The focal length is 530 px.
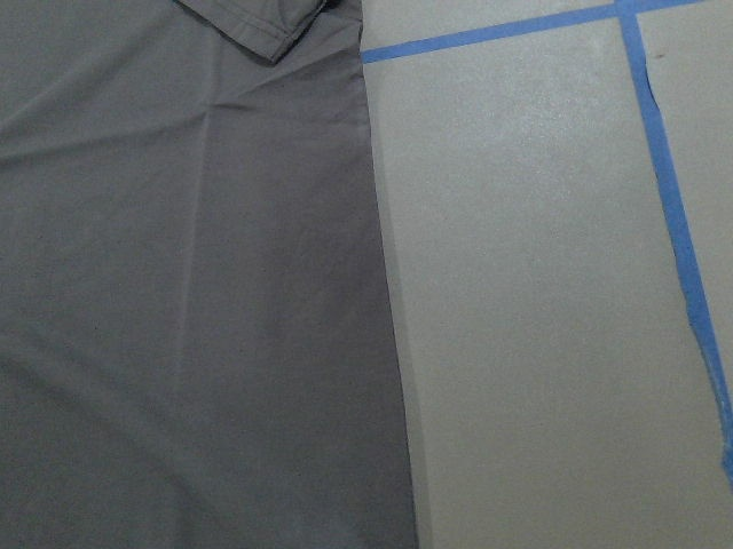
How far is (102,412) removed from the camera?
12.16 inches

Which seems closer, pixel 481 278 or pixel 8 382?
pixel 481 278

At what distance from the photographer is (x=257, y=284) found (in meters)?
0.312

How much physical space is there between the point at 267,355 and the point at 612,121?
23.4 cm

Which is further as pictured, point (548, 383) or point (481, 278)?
point (481, 278)

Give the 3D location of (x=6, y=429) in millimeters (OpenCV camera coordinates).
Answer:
(-219, 95, 320)

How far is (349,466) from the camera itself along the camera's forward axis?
27.2cm

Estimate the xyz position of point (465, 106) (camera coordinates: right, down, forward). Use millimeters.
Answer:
(59, -101, 320)

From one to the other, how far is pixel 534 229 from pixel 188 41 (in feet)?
0.919

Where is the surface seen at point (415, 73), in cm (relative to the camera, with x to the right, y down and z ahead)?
(3.0, -12.6, 33.6)

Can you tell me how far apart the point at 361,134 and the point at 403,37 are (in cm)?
7.5

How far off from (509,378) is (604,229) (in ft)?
0.309

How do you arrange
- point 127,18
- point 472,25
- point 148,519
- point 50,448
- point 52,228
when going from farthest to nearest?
point 127,18 > point 52,228 > point 472,25 > point 50,448 > point 148,519

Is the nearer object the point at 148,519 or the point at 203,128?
the point at 148,519

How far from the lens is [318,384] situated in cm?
28.8

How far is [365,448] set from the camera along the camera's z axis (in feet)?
0.894

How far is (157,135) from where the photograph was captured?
14.22 inches

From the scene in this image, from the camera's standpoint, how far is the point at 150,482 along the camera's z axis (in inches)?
11.44

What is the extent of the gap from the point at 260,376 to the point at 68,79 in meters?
0.280

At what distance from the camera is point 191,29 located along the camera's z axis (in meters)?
0.386

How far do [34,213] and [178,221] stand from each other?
11.4 centimetres

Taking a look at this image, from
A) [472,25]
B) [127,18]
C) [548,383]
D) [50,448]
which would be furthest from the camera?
[127,18]

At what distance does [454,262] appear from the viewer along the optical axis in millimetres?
293
